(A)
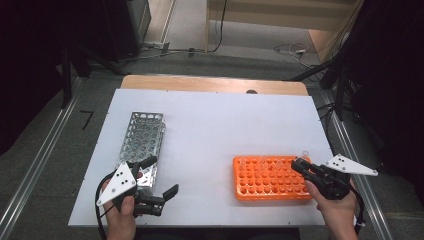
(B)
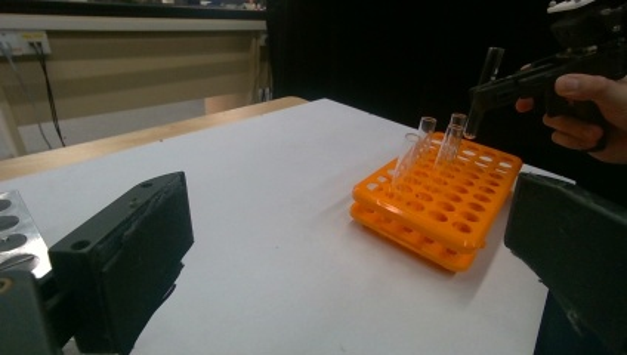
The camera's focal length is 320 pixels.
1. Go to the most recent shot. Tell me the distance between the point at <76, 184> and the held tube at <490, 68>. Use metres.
0.481 m
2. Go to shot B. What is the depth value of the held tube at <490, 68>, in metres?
0.346 m
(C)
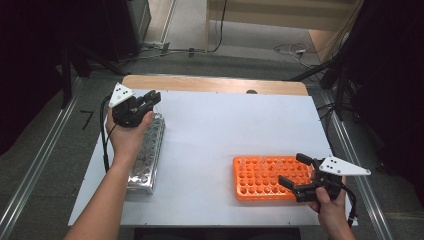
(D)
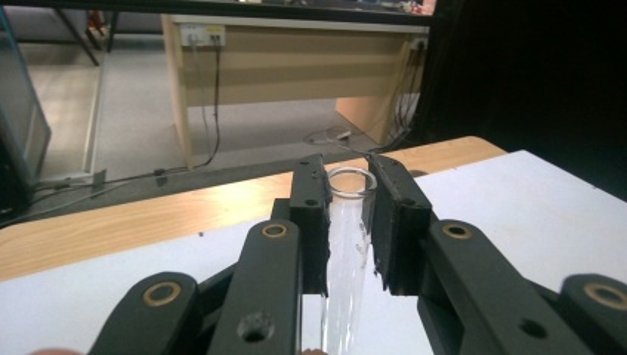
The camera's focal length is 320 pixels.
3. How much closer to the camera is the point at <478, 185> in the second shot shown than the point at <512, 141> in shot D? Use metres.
0.917 m
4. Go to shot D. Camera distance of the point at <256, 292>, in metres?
0.056 m
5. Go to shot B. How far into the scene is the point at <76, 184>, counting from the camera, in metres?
0.366 m
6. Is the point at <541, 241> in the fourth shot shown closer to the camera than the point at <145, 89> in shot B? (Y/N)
Y
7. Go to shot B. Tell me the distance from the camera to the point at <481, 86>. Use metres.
0.346 m
